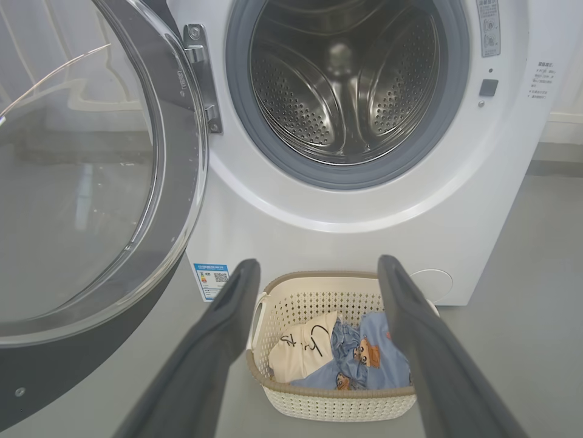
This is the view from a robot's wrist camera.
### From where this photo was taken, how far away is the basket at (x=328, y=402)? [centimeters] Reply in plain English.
The basket at (x=328, y=402) sits 39.7 cm from the camera.

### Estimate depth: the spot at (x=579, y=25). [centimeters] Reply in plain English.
The camera sees the spot at (x=579, y=25) at a depth of 29.9 cm.

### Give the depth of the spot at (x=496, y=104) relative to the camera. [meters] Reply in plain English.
In this image, the depth of the spot at (x=496, y=104) is roughly 0.387 m.

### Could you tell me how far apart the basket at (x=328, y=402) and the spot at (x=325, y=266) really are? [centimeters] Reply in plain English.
As the crow flies, the basket at (x=328, y=402) to the spot at (x=325, y=266) is 23.6 cm.

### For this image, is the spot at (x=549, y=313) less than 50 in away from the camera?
yes

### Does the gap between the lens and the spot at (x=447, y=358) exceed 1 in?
yes

